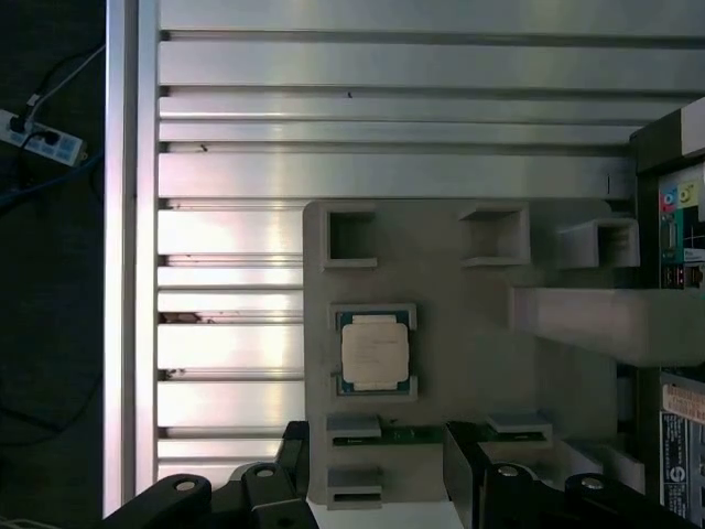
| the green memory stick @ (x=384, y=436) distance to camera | 283 millimetres |
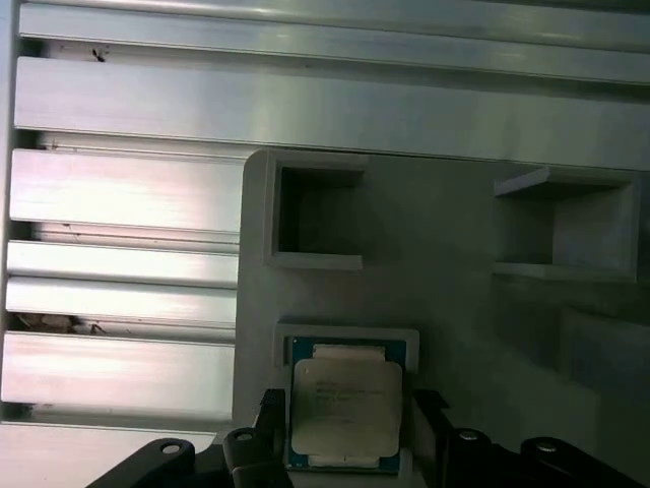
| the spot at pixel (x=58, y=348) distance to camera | 175 millimetres |
